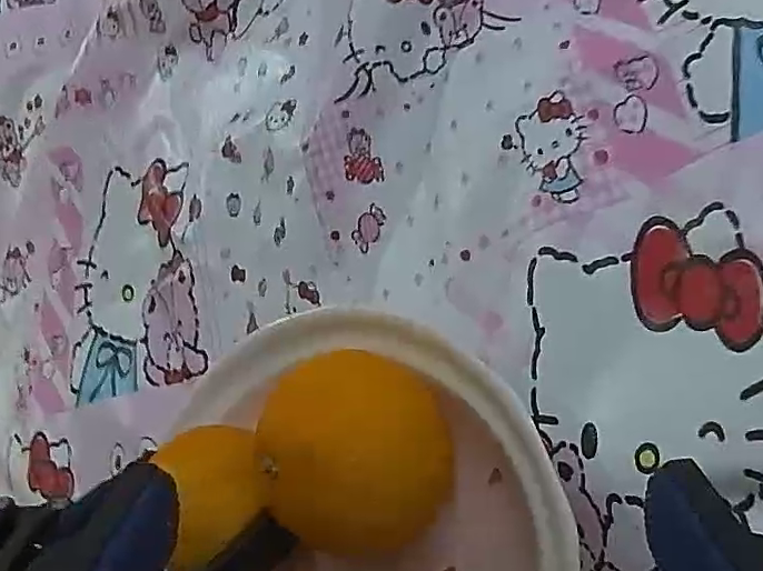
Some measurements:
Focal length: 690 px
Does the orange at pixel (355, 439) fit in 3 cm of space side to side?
no

